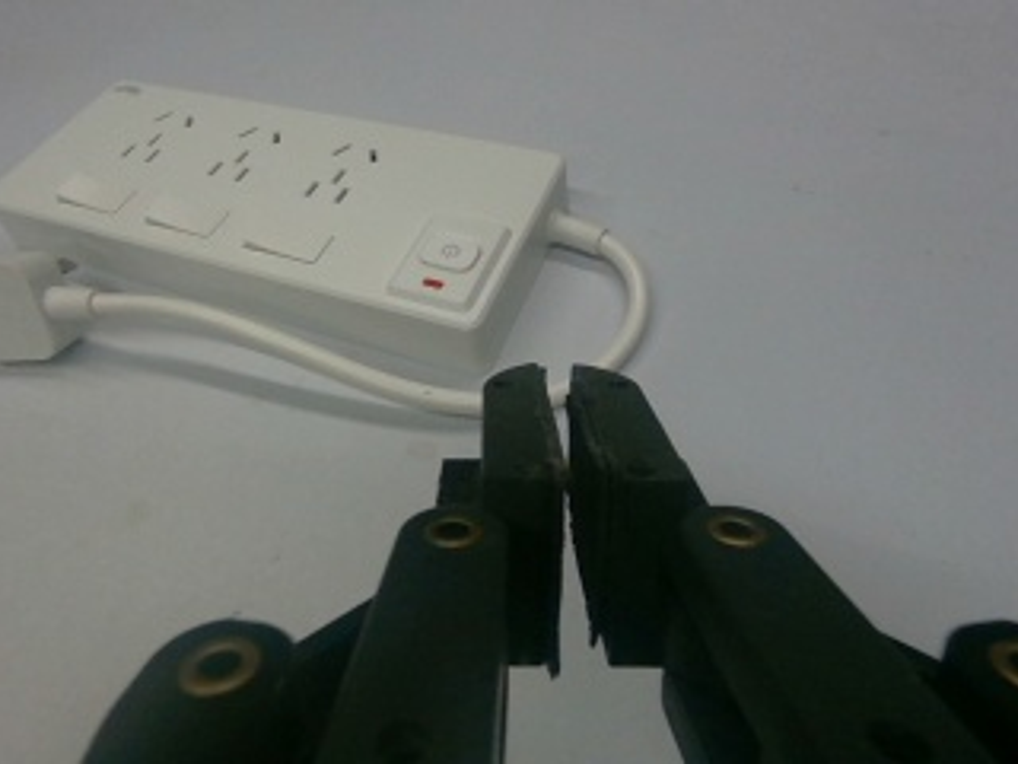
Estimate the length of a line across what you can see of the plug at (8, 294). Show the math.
Real span: about 3.5 cm
Opposite edges: (2, 259), (20, 359)
Span in the image = sqrt((20 - 2)^2 + (359 - 259)^2) = 102 px
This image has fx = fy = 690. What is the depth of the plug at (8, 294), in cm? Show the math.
Depth = focal length * real span / span in the image = 690 * 3.5 / 102 = 23.7 cm
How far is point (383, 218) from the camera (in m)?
0.24
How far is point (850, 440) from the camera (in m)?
0.20
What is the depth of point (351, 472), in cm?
21.1
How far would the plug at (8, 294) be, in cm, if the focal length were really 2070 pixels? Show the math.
Depth = focal length * real span / span in the image = 2070 * 3.5 / 102 = 71.0 cm
